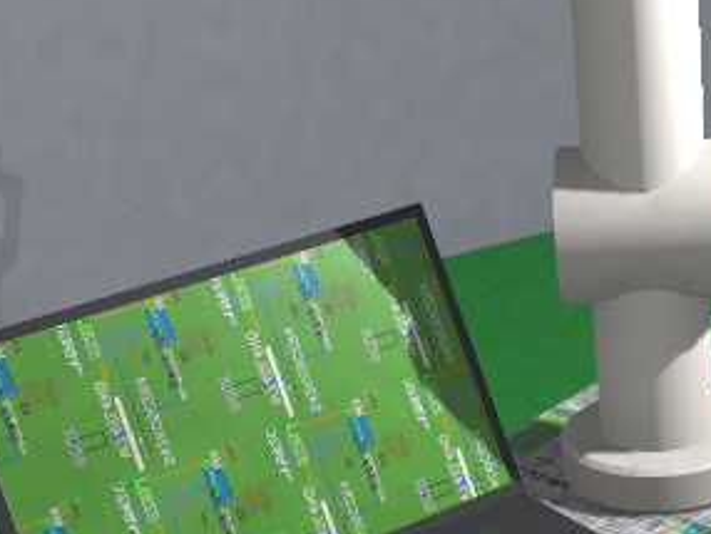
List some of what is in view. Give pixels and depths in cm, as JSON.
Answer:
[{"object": "laptop", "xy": [269, 517], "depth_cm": 112.2}]

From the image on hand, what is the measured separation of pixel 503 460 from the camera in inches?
47.43

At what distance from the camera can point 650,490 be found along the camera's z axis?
1.166 m

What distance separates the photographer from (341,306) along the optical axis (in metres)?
1.177

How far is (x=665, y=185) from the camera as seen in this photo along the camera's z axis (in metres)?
1.123

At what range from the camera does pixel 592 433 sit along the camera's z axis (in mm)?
1228

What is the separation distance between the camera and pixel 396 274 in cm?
120.0

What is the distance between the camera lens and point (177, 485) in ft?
3.612
